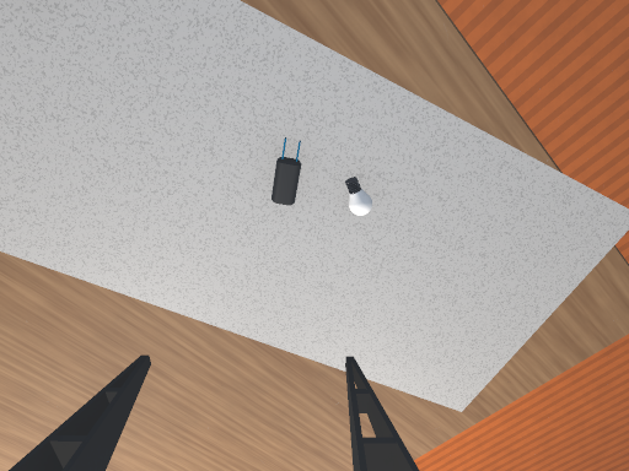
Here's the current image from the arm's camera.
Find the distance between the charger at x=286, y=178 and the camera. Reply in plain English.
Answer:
0.327 m or so.
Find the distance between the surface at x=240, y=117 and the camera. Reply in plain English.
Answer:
0.321 m or so.
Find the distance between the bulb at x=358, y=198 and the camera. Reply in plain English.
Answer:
0.335 m or so.
